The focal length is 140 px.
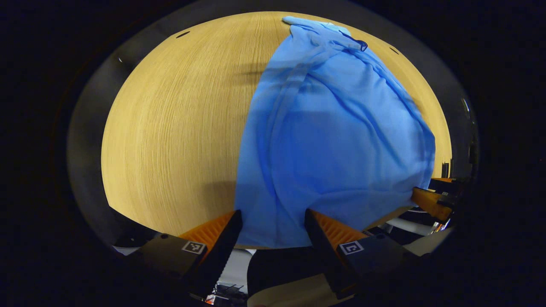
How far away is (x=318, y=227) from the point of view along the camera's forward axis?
0.102 m

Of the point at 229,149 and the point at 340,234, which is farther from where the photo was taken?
the point at 229,149

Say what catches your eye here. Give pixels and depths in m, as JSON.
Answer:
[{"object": "wooden table", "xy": [170, 140], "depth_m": 0.144}]

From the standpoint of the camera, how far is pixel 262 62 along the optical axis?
0.157 meters

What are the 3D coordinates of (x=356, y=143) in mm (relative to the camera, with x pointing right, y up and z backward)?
(104, 19, -146)

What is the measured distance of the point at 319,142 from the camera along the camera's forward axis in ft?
0.481

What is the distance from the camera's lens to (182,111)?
0.148 m

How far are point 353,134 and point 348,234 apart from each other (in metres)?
0.130

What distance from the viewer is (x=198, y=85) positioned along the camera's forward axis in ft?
0.498

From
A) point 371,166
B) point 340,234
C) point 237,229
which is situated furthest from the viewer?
point 371,166

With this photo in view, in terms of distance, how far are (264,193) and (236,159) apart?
52mm

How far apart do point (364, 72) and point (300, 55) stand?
4.53 inches

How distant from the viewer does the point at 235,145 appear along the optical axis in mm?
145

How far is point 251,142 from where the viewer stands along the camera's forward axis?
0.145 meters

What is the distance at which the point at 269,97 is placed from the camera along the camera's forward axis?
0.149 meters

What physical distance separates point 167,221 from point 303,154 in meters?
0.220

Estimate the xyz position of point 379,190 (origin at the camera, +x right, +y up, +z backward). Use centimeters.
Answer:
(14.7, -5.2, -14.0)
